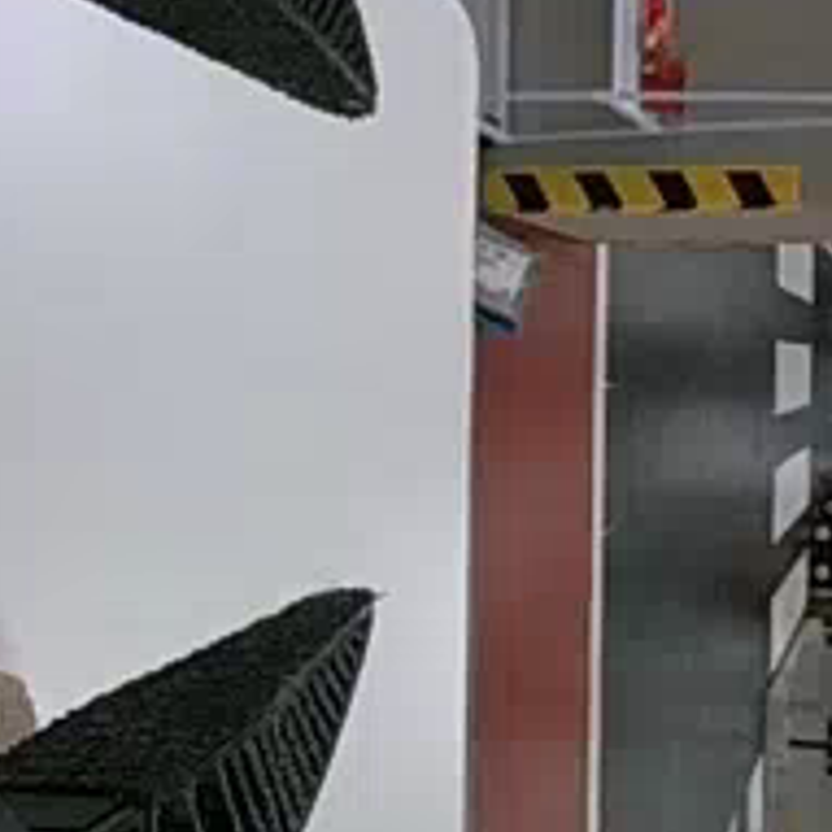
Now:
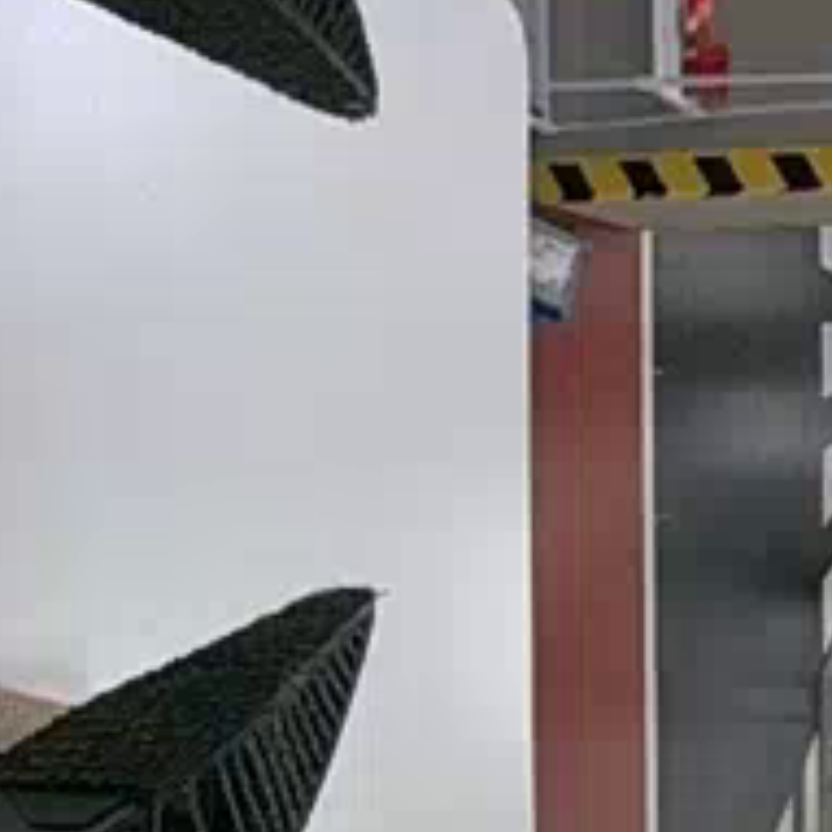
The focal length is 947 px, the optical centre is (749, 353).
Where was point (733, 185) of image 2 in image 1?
[688, 200]
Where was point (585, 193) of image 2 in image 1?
[541, 204]
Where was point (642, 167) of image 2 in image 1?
[597, 180]
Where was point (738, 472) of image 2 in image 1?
[688, 488]
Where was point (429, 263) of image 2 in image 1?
[371, 261]
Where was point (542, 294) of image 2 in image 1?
[492, 303]
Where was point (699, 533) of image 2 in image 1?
[647, 548]
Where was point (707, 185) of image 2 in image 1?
[662, 200]
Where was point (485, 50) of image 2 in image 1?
[435, 54]
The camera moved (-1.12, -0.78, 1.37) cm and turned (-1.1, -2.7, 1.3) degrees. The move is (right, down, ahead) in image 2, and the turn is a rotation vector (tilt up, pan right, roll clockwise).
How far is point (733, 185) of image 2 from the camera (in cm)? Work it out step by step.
Same point in image 1: (688, 200)
Lens distortion: small
With the camera's turn undone = (688, 200) rotated by (1.1, 2.7, -1.3) degrees = (729, 183)
Parallax in x = 729 − 733 = -4 px, too small to triangulate
Depth ≈ 225.2 cm
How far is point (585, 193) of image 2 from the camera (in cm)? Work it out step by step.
Same point in image 1: (541, 204)
Lens distortion: small
With the camera's turn undone = (541, 204) rotated by (1.1, 2.7, -1.3) degrees = (583, 191)
Parallax in x = 583 − 585 = -2 px, too small to triangulate
Depth ≈ 236.7 cm
